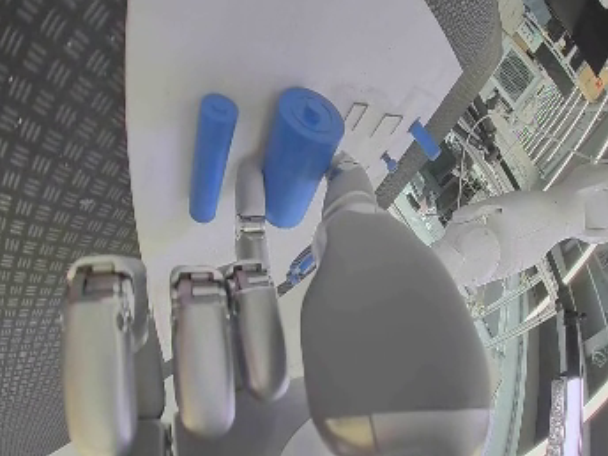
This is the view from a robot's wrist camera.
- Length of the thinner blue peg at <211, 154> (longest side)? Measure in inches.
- approx. 1.9 in
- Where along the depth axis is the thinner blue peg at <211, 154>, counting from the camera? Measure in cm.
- approx. 8.3 cm
